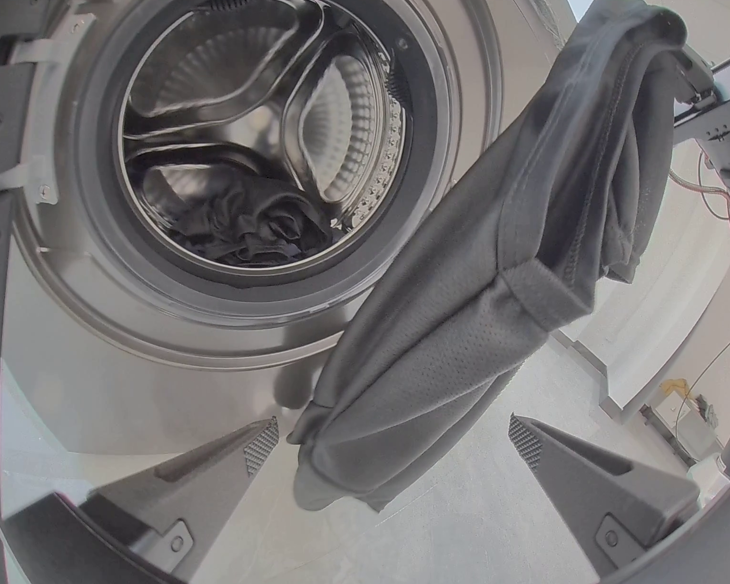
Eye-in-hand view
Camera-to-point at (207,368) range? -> Around 24.2 centimeters
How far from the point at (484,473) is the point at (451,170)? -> Around 68.4 centimeters
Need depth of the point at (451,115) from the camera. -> Around 19.8 centimeters
